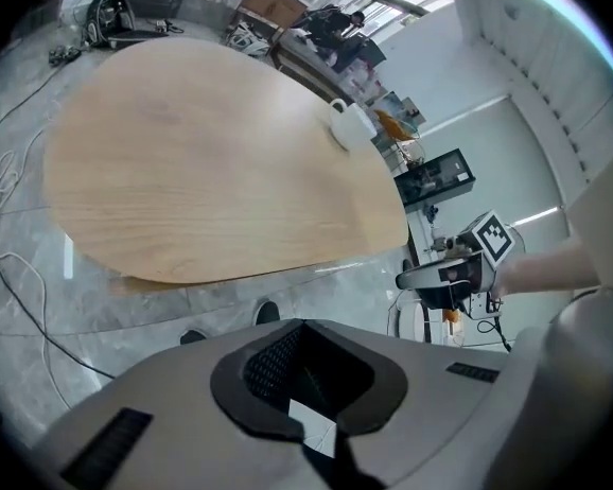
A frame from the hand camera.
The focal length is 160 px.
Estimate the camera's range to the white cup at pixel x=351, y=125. 323 mm
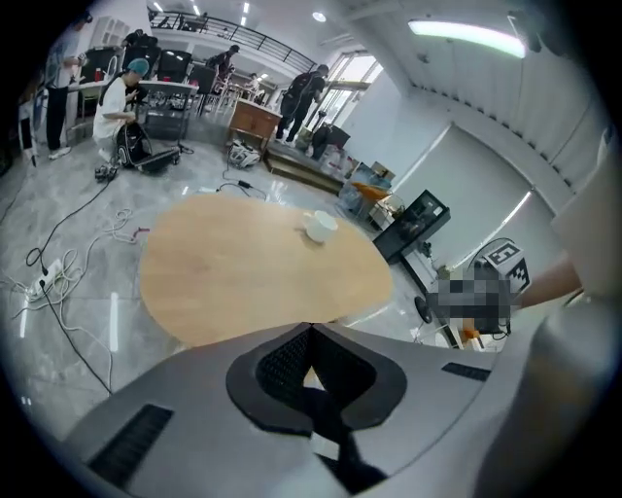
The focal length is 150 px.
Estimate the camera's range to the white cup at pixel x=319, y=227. 522 mm
